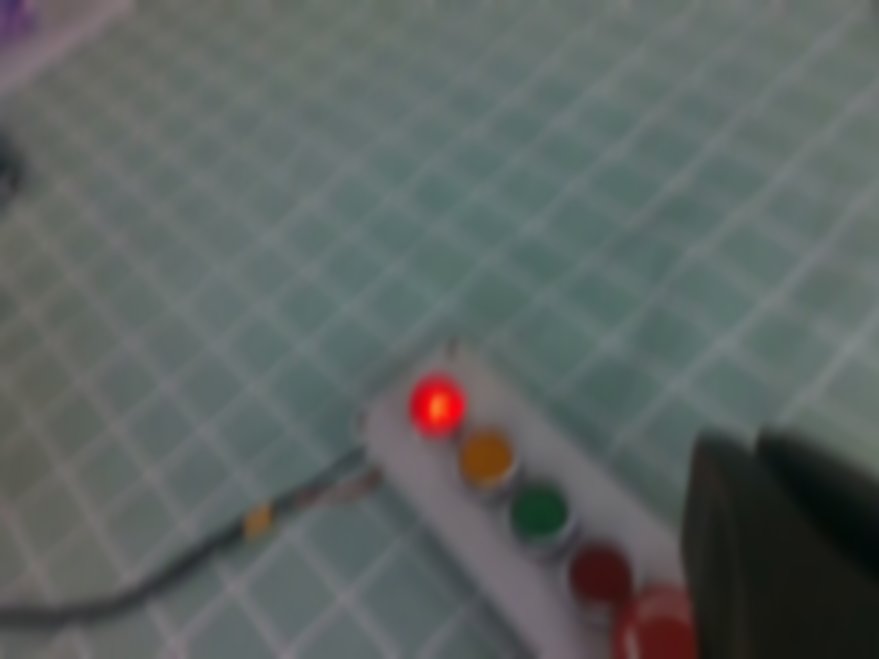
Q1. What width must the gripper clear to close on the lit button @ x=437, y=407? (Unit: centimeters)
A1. 2.6 centimetres

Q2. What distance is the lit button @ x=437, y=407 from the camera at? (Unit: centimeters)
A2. 38.2 centimetres

